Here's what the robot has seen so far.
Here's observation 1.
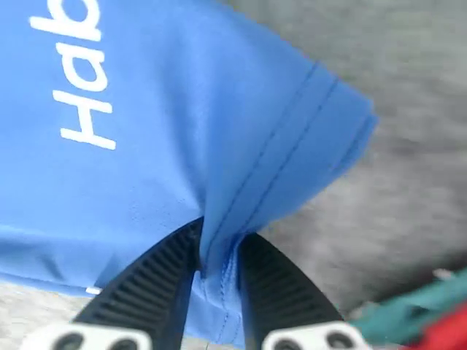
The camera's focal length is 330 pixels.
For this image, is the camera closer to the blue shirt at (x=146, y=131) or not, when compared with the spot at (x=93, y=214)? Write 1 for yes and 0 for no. 1
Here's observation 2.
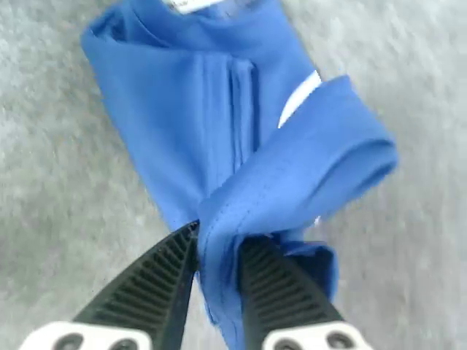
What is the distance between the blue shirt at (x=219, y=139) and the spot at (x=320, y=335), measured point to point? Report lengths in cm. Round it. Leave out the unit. 13
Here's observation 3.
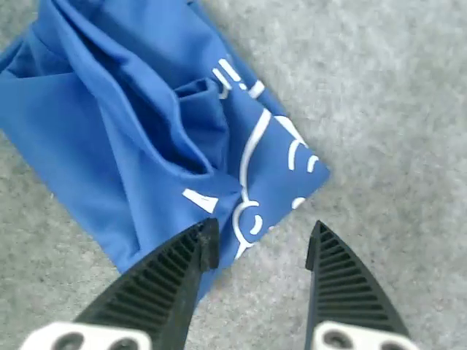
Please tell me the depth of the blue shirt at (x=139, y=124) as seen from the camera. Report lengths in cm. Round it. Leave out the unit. 16
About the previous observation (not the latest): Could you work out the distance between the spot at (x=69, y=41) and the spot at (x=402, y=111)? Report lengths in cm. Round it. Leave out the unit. 21
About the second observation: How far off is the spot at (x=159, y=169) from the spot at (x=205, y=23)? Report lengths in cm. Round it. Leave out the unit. 9
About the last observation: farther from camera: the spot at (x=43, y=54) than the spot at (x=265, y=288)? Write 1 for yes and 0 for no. 0
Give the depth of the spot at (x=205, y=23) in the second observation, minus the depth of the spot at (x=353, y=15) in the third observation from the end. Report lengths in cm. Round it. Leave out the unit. 9
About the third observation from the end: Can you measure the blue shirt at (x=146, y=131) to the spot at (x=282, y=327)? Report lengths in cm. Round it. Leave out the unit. 8
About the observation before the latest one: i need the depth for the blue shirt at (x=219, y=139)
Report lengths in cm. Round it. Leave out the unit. 19
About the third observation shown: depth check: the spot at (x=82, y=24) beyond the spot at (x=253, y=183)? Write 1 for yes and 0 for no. 0
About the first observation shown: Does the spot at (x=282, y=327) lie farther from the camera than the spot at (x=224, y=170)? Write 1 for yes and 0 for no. 0
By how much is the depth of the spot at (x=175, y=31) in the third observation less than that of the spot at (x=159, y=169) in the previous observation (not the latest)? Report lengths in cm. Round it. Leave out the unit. 3
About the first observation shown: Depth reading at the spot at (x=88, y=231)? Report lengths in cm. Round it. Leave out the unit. 15
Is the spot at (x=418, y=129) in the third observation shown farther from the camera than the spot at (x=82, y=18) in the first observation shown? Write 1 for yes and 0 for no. 1
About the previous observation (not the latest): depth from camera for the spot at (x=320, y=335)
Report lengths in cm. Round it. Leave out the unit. 7
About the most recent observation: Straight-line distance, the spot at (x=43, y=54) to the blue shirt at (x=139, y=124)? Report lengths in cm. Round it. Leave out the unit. 6
